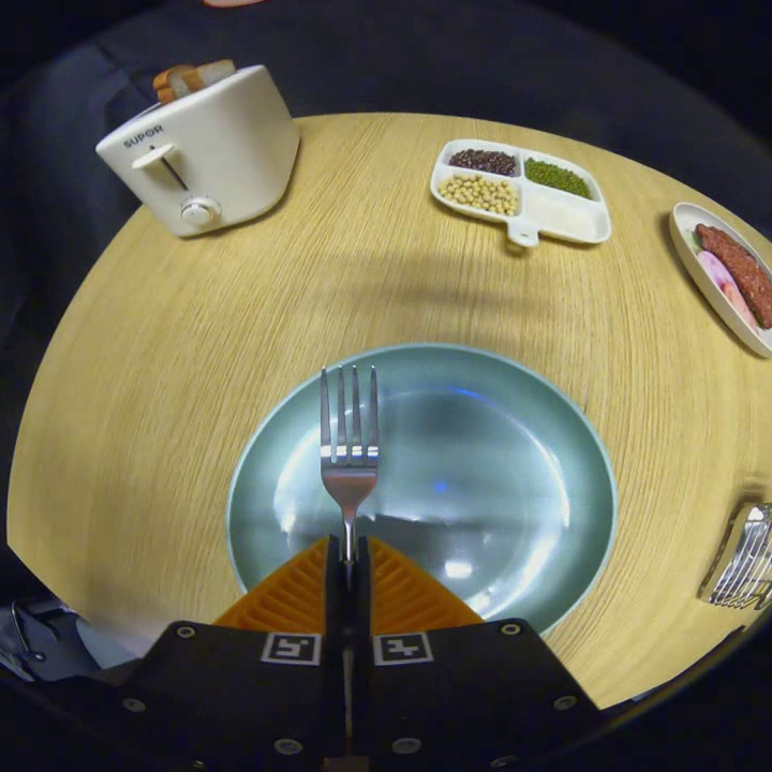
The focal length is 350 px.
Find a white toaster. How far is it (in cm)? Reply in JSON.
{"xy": [199, 153], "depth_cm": 18.8}
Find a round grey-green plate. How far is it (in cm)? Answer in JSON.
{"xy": [491, 502], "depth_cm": 18.0}
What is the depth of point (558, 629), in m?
0.150
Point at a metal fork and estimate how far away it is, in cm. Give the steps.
Pixel: (347, 457)
Edge pixels: (321, 472), (376, 471)
Apparent size = √((376 − 321)² + (472 − 471)²) = 55 px
Physical size ≈ 2.5 cm
Depth = focal length × physical size ÷ apparent size = 350 × 2.5 ÷ 55 = 15.9 cm
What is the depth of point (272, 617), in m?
0.081
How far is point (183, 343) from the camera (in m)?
0.268
